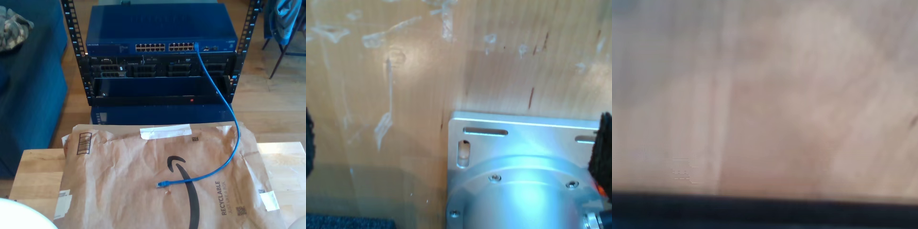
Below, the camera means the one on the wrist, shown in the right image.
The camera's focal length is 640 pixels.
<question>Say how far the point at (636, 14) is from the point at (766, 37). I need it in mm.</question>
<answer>21 mm</answer>
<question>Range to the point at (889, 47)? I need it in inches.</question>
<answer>4.2 in</answer>
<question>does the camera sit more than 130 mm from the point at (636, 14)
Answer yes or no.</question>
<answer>no</answer>
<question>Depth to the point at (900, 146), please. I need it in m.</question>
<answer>0.124 m</answer>
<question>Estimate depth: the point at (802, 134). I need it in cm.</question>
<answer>12.0 cm</answer>
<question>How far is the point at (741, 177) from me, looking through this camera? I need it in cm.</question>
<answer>12.8 cm</answer>
